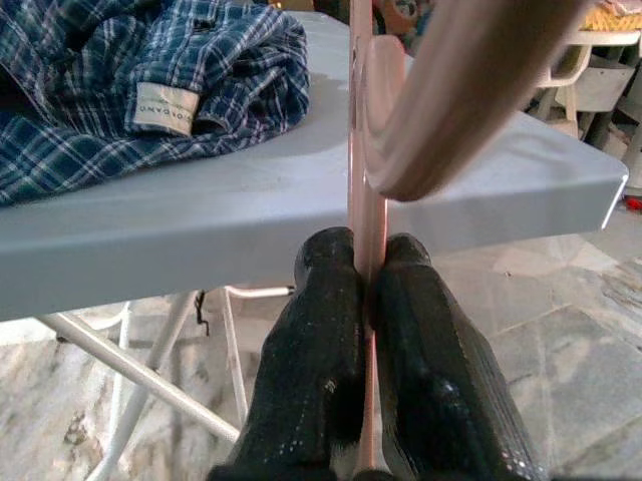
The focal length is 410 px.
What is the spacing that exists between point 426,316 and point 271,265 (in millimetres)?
152

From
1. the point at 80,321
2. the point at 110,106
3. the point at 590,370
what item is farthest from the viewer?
the point at 590,370

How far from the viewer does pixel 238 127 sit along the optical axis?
24.7cm

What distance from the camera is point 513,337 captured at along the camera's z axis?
1119 millimetres

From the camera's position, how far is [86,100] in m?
0.218

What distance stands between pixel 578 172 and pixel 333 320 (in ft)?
0.819

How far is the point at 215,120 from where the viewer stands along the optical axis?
23.3 cm

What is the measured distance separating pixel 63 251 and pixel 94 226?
0.051 feet

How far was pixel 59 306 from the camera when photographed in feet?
0.622

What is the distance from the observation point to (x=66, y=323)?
438mm

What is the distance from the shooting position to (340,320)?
0.064 m

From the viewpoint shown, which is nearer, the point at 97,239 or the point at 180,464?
the point at 97,239

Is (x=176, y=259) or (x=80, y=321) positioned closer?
(x=176, y=259)

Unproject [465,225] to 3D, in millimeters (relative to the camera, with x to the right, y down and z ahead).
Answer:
(83, -7, 237)

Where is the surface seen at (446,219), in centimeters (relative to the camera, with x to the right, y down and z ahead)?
(7.0, -1.0, 23.1)

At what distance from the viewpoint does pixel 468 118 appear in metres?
0.061

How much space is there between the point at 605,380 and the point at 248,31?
1.186 metres

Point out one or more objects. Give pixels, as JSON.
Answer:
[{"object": "pink hanger", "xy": [440, 91]}]
